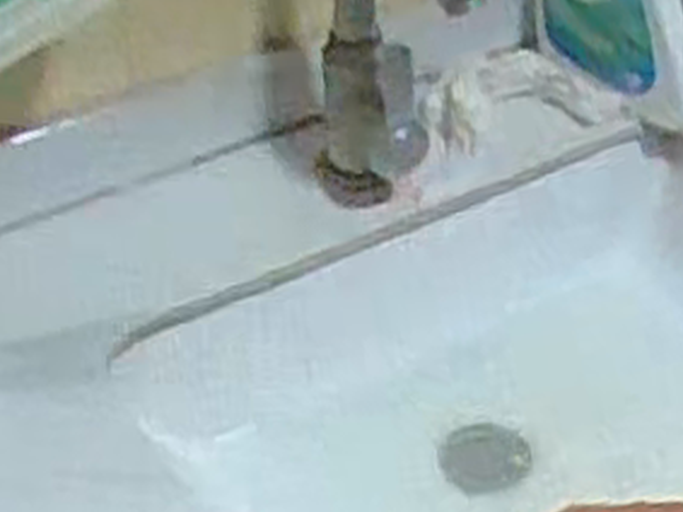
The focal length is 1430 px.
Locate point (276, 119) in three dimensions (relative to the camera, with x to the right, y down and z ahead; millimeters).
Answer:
(-42, -88, 930)

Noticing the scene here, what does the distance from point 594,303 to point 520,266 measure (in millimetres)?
77

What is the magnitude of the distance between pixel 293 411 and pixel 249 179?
0.15 m

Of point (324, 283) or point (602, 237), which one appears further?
point (602, 237)

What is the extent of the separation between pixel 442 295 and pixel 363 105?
138mm

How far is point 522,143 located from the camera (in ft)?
3.16

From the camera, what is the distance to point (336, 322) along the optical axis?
36.43 inches

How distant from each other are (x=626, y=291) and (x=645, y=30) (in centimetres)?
19.5

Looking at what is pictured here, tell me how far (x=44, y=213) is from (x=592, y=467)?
0.45 metres

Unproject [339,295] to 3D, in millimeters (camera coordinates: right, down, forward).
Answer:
(-1, 25, 917)

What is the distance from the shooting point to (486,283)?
3.220ft

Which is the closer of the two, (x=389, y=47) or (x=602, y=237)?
(x=389, y=47)

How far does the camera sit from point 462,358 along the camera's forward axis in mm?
981

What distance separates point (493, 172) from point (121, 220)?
24.5 cm

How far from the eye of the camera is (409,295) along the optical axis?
95.3 cm

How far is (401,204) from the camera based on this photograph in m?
0.92

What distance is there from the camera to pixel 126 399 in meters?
0.86

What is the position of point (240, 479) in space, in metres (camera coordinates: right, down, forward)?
(-0.065, 0.143, 0.926)

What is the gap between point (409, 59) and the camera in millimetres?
928

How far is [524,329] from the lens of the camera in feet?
3.31

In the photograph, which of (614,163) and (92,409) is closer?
(92,409)
